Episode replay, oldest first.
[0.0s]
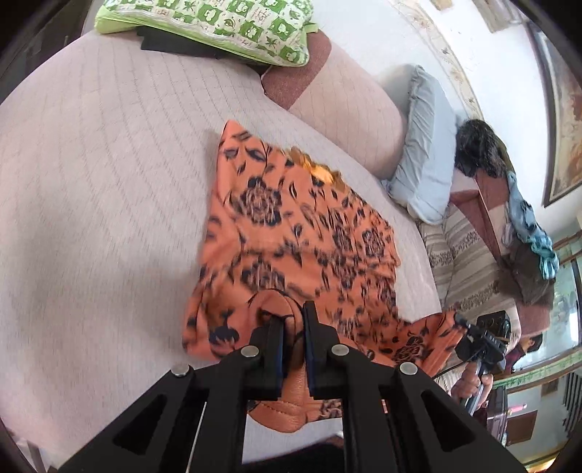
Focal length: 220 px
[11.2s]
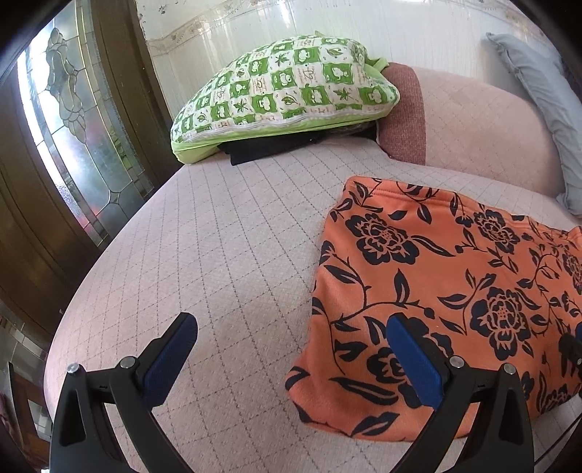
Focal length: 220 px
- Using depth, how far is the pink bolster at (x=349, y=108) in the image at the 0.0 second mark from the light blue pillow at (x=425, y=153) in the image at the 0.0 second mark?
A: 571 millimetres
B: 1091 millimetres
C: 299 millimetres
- C
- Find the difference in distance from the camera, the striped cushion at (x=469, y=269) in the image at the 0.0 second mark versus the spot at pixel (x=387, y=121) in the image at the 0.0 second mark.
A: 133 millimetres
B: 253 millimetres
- A
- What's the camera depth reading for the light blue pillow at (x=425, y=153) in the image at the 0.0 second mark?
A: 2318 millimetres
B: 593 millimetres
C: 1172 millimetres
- B
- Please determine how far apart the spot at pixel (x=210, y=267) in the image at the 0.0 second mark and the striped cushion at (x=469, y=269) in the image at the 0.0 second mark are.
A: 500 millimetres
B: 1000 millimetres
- B
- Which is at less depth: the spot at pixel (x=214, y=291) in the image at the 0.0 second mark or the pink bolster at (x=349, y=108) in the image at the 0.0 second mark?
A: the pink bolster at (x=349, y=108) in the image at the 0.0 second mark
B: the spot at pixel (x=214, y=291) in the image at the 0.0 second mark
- B
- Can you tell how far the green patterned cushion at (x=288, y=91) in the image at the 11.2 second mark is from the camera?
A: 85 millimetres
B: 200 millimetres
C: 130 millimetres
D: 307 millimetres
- D
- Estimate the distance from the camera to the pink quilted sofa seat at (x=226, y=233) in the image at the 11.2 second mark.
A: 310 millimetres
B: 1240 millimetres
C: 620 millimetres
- A
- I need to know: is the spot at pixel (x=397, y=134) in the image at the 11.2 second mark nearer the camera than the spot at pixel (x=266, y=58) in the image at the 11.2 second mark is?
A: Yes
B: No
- B
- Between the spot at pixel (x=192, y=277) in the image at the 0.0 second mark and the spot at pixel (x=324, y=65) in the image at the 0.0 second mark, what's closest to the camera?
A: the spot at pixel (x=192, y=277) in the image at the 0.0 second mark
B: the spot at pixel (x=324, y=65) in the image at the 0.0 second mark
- A
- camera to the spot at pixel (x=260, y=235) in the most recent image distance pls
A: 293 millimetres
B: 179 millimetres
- A
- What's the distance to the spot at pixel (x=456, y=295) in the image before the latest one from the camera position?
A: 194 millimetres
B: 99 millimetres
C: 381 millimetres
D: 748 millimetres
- D
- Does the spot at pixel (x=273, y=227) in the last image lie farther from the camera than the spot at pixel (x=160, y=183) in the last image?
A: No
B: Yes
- A
